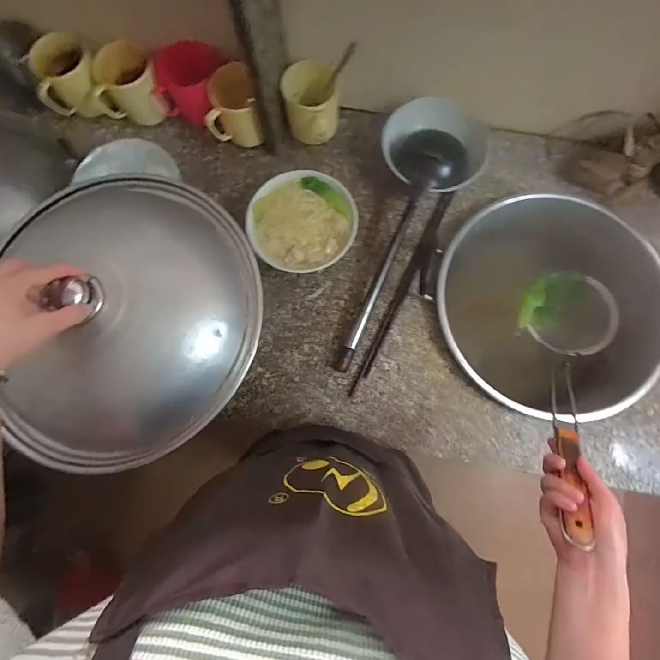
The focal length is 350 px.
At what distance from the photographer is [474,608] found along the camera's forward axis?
22.2 centimetres

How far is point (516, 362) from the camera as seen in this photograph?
0.667 metres

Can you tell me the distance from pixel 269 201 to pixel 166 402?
36.9cm

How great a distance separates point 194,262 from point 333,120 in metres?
0.406

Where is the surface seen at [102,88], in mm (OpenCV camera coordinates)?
(-411, -436, 632)

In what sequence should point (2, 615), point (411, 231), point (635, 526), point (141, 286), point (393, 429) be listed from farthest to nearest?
point (635, 526)
point (411, 231)
point (393, 429)
point (141, 286)
point (2, 615)

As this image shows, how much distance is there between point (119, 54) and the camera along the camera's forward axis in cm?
61.4

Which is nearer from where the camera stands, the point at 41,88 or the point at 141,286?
the point at 141,286

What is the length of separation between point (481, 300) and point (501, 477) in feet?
1.126

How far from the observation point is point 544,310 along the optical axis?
629mm

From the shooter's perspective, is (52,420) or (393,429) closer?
(52,420)

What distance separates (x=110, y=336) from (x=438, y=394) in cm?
49.0

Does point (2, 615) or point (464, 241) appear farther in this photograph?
point (464, 241)

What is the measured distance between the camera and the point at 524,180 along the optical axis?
0.680 meters

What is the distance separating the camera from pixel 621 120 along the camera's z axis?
59.3 centimetres

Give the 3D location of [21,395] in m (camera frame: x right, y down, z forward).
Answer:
(-0.357, 0.076, 0.406)

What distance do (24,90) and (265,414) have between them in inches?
30.36

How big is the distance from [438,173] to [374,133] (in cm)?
17.9

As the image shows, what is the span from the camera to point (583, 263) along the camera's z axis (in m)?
0.625

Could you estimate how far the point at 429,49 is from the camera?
2.125ft

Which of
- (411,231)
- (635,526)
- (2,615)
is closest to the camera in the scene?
(2,615)

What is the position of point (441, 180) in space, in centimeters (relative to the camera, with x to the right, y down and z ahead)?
(19.3, -25.9, 60.6)

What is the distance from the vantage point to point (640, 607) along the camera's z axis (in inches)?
49.92
